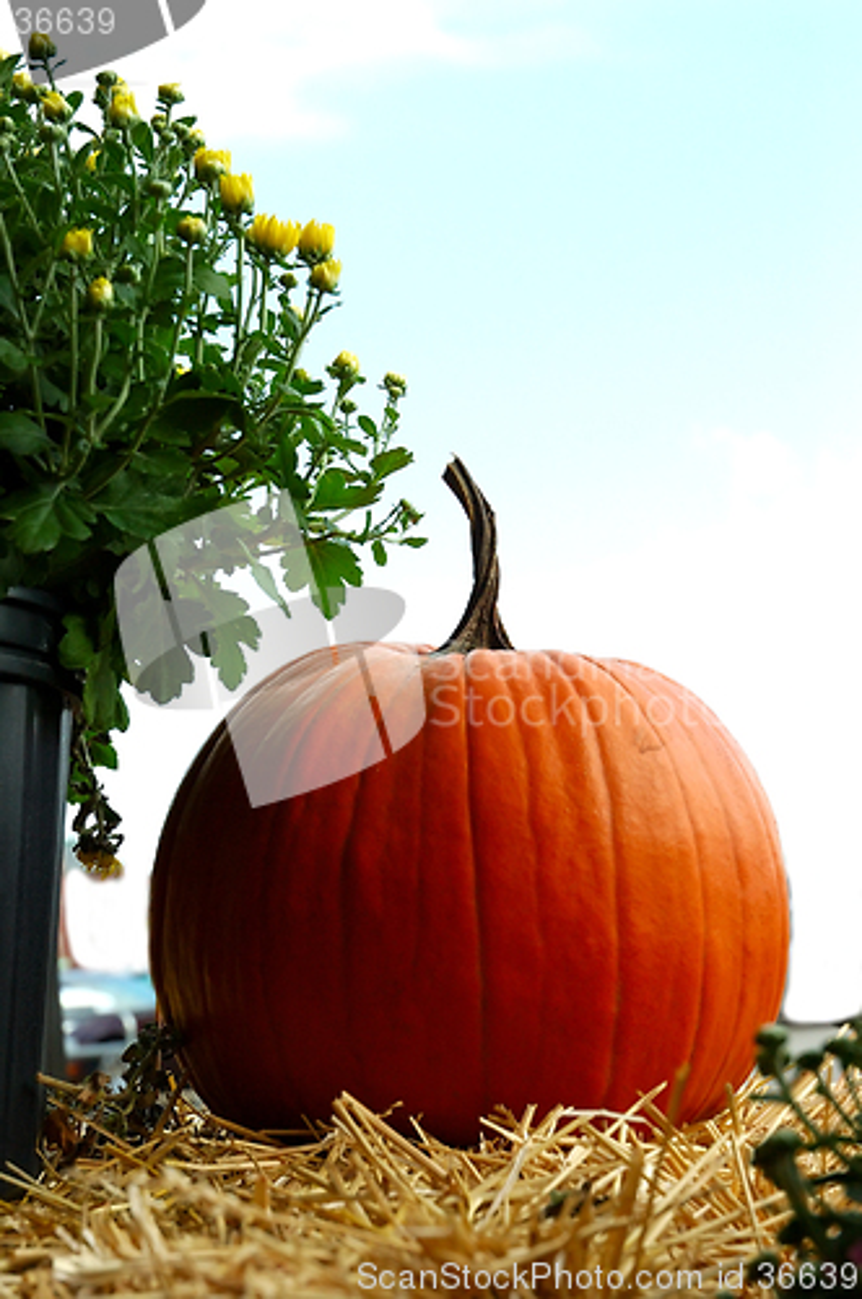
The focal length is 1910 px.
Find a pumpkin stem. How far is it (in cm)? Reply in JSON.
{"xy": [484, 572], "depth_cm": 96.3}
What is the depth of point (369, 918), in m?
0.839
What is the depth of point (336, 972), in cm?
84.1
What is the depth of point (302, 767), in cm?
88.0
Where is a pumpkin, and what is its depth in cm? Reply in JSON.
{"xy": [468, 887], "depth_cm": 83.9}
